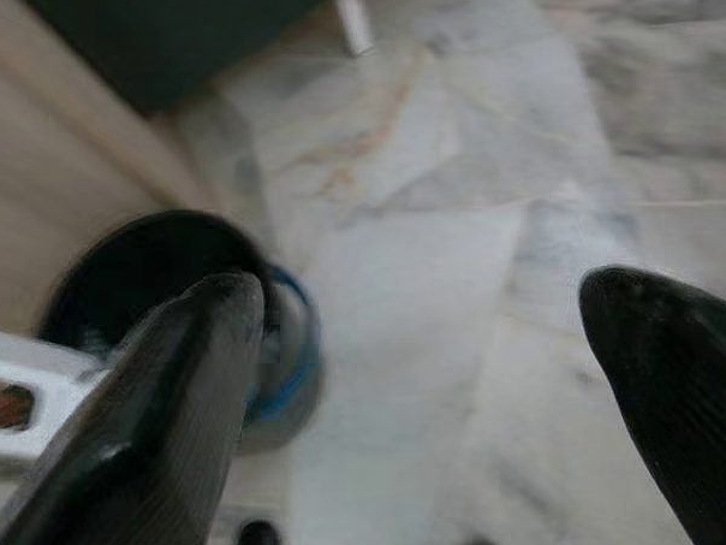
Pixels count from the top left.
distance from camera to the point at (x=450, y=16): 933 mm
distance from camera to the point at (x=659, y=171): 793 mm
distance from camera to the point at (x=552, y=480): 632 mm
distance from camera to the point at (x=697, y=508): 71 mm
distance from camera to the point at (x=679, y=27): 848 mm
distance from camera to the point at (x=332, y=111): 917 mm
